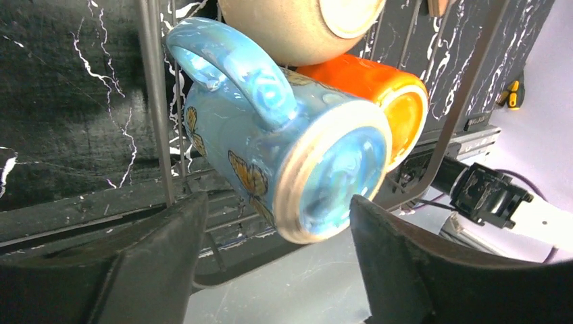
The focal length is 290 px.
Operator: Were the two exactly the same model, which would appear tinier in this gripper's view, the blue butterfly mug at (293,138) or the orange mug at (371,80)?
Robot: the orange mug
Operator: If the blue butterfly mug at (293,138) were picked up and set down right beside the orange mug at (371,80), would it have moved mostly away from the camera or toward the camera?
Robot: away from the camera
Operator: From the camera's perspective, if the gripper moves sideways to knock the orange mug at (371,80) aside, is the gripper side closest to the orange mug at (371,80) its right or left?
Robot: right
